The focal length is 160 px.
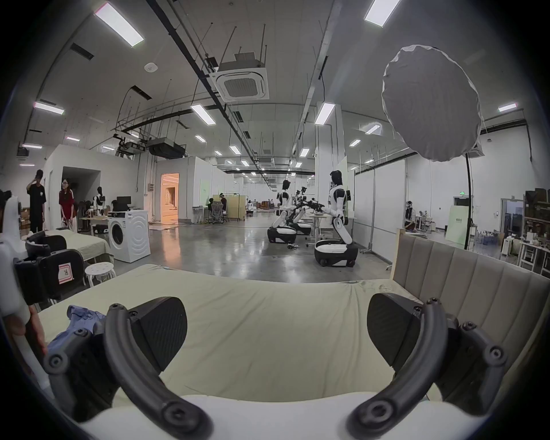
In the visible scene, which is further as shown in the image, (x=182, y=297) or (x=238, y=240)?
(x=238, y=240)

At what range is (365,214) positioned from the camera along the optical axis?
345.5 cm

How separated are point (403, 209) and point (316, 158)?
4.616m

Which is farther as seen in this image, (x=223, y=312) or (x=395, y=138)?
(x=395, y=138)

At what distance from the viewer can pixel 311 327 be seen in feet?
1.930

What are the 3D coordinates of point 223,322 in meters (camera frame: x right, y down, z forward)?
(-0.222, 0.443, 0.593)

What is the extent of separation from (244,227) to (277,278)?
4.627m

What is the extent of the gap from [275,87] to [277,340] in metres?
6.622

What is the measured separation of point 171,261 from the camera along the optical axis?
2.385 meters

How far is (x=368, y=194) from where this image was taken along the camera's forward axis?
3312 millimetres

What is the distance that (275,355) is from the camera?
0.437 meters

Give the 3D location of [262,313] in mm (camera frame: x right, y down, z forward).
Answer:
(-58, 440, 688)

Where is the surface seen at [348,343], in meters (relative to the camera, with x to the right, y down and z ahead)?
(0.278, 0.471, 0.462)

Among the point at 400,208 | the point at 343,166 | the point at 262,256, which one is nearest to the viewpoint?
the point at 400,208

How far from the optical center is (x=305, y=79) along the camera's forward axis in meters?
4.009

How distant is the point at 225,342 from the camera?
0.477 meters

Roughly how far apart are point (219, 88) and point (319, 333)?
3.857 m

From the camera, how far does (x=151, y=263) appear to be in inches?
84.92

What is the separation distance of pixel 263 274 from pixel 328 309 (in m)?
1.622

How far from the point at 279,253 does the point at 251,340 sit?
2.795 m

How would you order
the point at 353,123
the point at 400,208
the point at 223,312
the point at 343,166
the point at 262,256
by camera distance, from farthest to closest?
the point at 353,123
the point at 343,166
the point at 262,256
the point at 400,208
the point at 223,312

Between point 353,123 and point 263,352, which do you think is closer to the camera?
point 263,352

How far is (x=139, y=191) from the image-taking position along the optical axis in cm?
578.7
